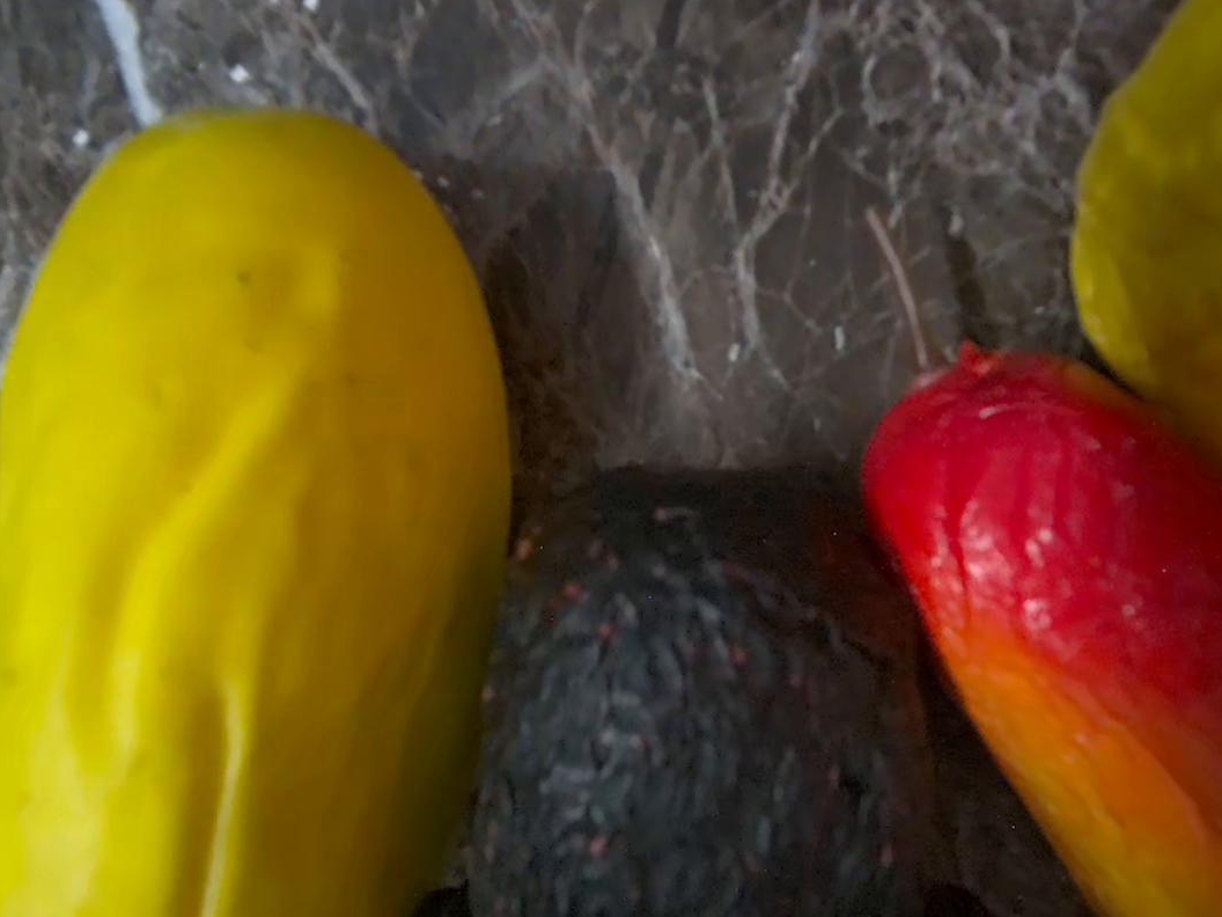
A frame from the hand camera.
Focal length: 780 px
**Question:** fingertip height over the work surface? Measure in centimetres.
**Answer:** 1.6

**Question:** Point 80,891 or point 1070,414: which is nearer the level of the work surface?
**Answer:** point 1070,414

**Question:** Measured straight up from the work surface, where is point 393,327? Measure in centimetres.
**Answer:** 3.0

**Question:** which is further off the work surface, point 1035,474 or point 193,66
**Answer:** point 1035,474

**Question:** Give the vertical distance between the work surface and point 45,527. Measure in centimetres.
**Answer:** 4.2

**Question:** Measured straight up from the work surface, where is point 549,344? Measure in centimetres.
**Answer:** 0.0

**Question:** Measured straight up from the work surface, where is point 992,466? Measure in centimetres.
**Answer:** 2.6

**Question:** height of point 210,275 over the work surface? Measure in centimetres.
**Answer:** 3.8

